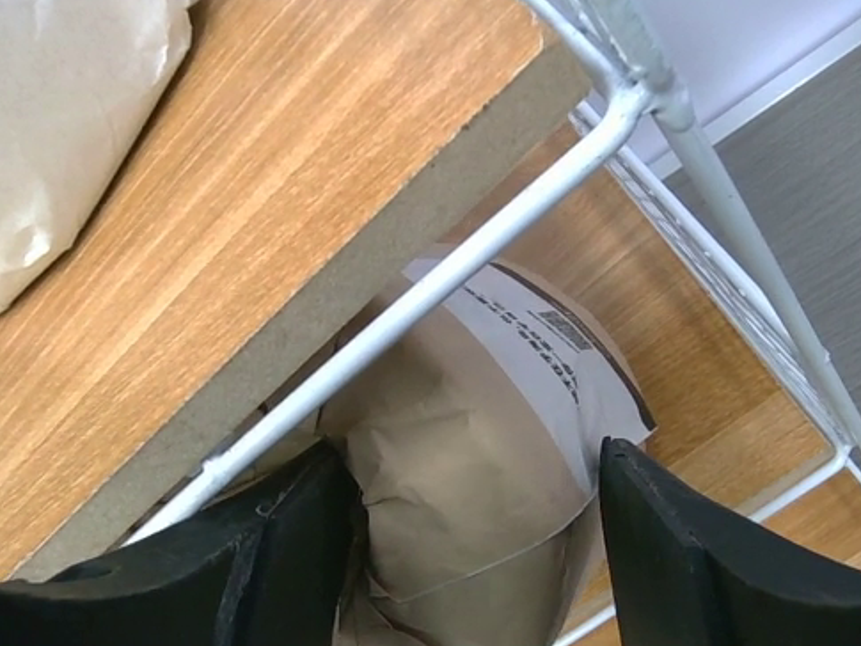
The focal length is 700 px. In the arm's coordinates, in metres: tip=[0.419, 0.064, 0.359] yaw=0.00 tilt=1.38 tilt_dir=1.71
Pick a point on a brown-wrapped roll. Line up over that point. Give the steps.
Brown-wrapped roll: at (483, 554)
Spot straight below the gripper: (472, 457)
Error right in the image ≈ 0.015 m
Error up in the image ≈ -0.025 m
Image right, in the arm's axes = (cos(yaw), sin(yaw)) = (cos(0.00), sin(0.00)) = (1.000, 0.000)
Image up, in the arm's axes = (-sin(yaw), cos(yaw)) = (0.000, 1.000)
Move = error right · image right + error up · image up = 0.015 · (1.000, 0.000) + (-0.025) · (0.000, 1.000) = (0.015, -0.025) m
New position = tip + move = (0.419, 0.064) + (0.015, -0.025) = (0.434, 0.039) m
Distance to move = √(0.015² + (-0.025)²) = 0.029 m
Lined up before the move (within 0.02 m)? 0.029 ≥ 0.02, so no
